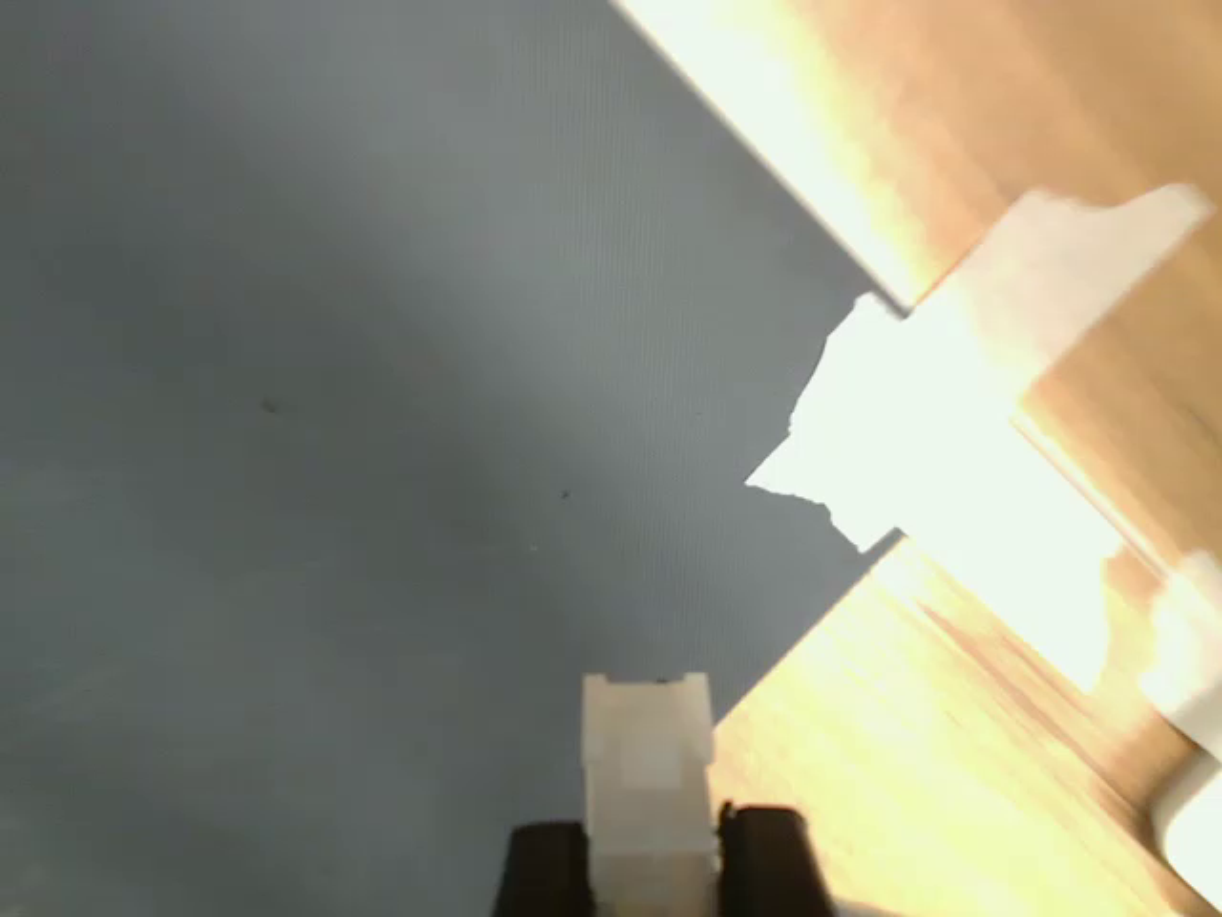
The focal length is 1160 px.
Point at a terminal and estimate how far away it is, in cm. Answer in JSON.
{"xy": [648, 774], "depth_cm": 10.1}
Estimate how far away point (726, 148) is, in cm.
21.9
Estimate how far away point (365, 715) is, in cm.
24.0
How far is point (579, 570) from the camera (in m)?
0.238
